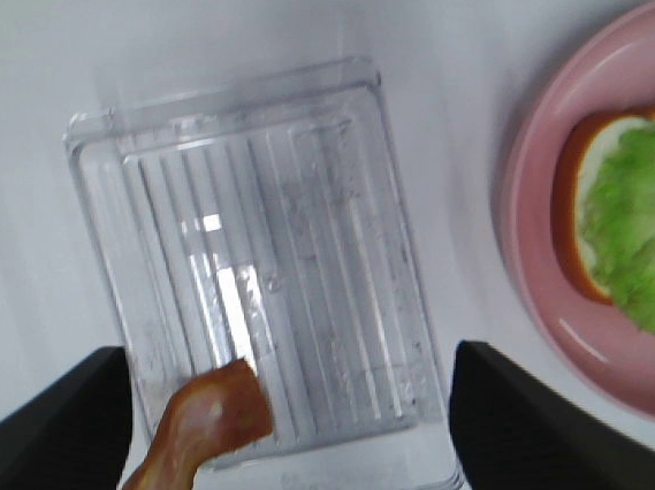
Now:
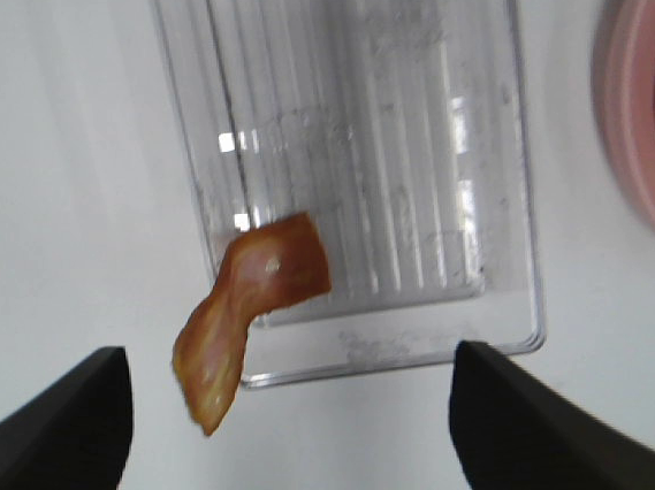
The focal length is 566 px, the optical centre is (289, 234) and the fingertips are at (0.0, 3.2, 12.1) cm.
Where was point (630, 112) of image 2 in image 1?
[521, 256]
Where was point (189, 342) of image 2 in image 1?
out of view
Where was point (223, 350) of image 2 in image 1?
out of view
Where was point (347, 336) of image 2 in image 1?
[287, 479]
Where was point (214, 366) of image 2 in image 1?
out of view
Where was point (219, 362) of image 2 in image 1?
out of view
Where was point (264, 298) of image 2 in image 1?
[209, 444]
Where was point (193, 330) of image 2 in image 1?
out of view
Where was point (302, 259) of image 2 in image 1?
[243, 403]
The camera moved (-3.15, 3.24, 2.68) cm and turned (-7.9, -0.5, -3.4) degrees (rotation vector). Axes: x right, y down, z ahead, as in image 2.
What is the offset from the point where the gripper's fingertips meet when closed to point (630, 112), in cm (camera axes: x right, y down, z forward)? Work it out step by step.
Match in image 1: (521, 256)
Lens distortion: small
Corrected for the turn = (521, 256) rotated by (7.9, 0.5, 3.4) degrees = (528, 192)
Disparity in x = 528 - 630 = -102 px
Pixels from centre = 528 - 289 = 239 px
Depth = (focal length · move right - pixels from centre · move ahead) / disparity = (566 · (-3.15) - 239 · 2.68) / (-102) = (-1782.9 - 640.52) / (-102) = -2423.42 / (-102) = 23.8 cm
Right of the camera ≈ 14.2 cm
Down from the camera ≈ -5.1 cm
Offset = (right, down, depth) - fingertips = (14.2, -5.1, 23.8) - (0.0, 3.2, 12.1) = (14.2, -8.3, 11.7) cm
Between the fingers? no
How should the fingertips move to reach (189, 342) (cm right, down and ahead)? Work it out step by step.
Match in image 1: out of view, so can't triangulate
Estimated depth ≈ 19.7 cm
Right of the camera = (x - centre x) · depth / focal length = (189 - 289) · 19.7 / 566 = -3.5 cm
Down from the camera = (y - centre y) · depth / focal length = (342 - 234) · 19.7 / 566 = 3.8 cm
Offset = (right, down, depth) - fingertips = (-3.5, 3.8, 19.7) - (0.0, 3.2, 12.1) = (-3.5, 0.6, 7.6) cm
Between the fingers? no
